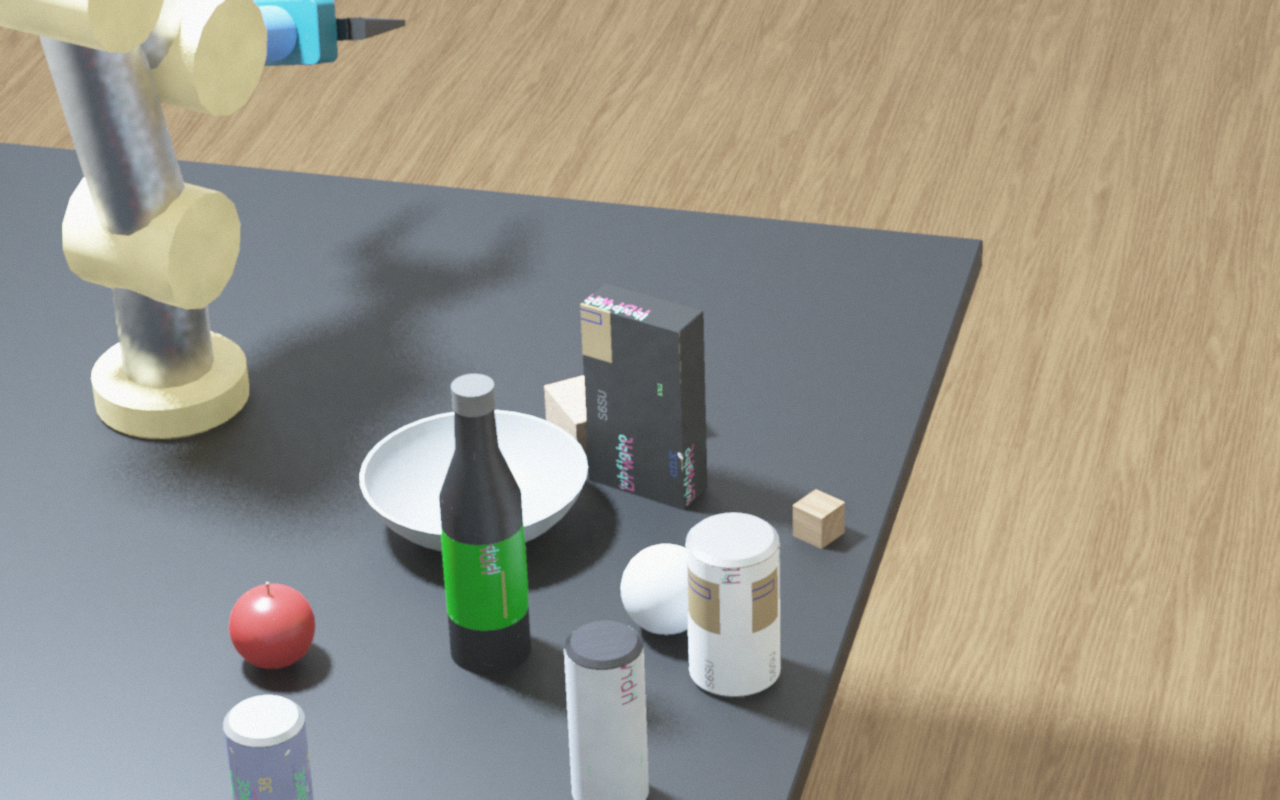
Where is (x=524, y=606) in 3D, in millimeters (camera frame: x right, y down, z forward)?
(-84, 151, 2297)

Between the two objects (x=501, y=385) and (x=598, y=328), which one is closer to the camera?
(x=598, y=328)

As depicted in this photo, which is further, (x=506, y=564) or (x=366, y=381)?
(x=366, y=381)

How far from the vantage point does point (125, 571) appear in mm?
2433

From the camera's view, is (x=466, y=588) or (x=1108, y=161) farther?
(x=1108, y=161)

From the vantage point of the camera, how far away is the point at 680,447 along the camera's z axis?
2.45 metres

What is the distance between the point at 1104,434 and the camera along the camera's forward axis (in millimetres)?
3859

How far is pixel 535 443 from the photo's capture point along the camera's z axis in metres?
2.51

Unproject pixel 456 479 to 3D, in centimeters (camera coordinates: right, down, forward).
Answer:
(-13.0, 5.6, 223.3)

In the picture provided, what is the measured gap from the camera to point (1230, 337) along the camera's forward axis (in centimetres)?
404.3

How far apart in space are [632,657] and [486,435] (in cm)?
21.4

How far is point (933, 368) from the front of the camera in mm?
2649

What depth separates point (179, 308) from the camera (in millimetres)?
2560

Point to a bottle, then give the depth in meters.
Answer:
[483, 540], 2.244 meters

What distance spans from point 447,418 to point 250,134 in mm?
2169

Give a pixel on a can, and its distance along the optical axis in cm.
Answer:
[733,605], 222.5 cm

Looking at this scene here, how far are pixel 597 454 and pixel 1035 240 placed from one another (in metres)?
1.88

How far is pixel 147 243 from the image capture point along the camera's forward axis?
2.50 meters

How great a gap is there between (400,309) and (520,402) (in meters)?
0.19
